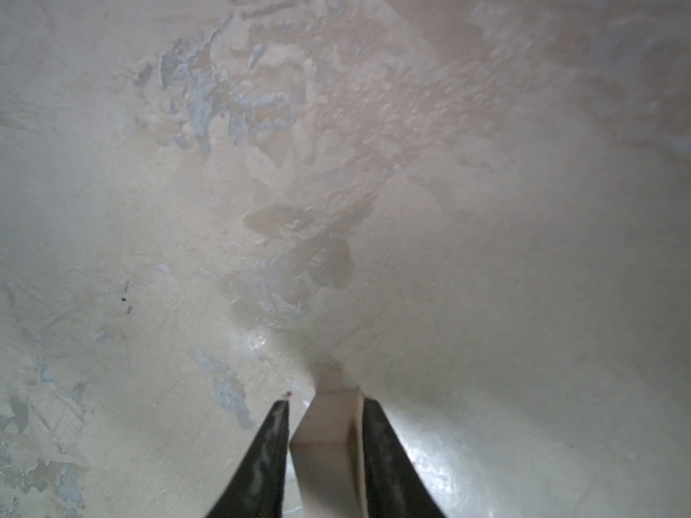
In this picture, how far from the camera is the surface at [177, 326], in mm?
About 129 millimetres.
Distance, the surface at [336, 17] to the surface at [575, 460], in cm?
About 16.4 centimetres.
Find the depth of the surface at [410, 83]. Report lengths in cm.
About 10.2 centimetres.
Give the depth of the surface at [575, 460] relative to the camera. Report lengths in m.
About 0.103 metres.
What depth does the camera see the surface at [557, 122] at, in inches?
About 3.7 inches.
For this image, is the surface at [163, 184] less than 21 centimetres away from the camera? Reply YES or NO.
YES.
